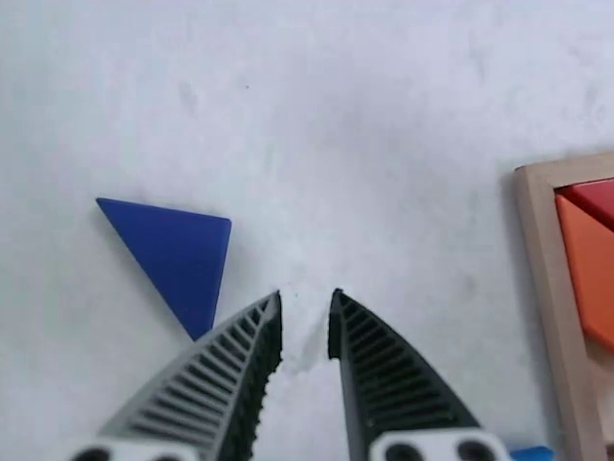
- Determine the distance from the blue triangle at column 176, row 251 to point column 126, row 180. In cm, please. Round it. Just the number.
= 3
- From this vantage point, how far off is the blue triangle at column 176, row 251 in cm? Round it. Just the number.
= 15
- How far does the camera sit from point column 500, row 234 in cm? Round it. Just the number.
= 16
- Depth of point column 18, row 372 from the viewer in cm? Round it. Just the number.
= 15
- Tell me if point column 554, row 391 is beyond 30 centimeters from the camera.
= no
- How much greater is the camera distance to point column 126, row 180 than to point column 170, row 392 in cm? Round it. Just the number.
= 7
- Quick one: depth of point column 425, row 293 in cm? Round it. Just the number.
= 16
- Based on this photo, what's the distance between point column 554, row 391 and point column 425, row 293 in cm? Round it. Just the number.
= 6
